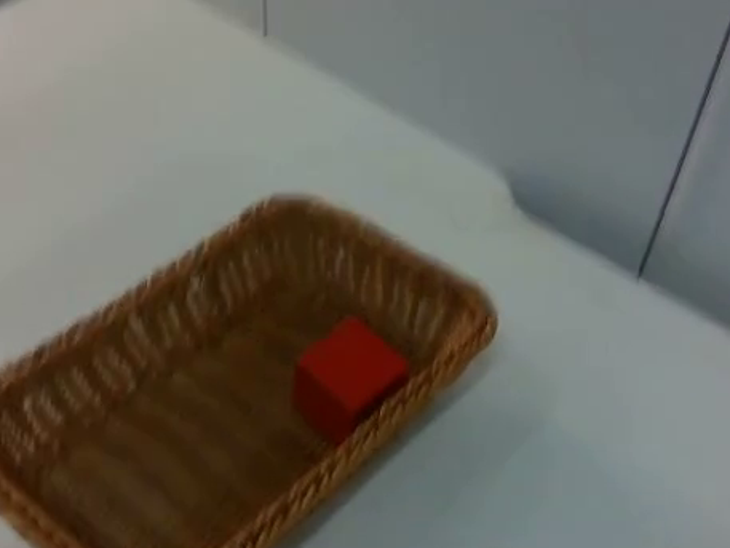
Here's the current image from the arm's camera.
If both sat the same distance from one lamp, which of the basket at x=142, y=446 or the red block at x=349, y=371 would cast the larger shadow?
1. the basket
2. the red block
1

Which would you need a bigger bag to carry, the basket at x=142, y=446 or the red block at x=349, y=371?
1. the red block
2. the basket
2

